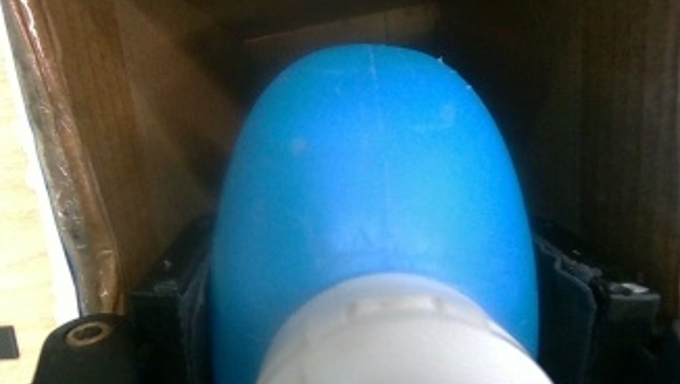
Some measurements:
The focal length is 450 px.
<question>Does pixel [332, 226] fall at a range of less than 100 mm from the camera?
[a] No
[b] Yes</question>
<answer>[b] Yes</answer>
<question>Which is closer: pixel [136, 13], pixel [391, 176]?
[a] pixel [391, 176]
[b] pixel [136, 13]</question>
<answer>[a] pixel [391, 176]</answer>
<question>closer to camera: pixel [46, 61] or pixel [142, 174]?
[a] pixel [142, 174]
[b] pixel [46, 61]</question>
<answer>[b] pixel [46, 61]</answer>
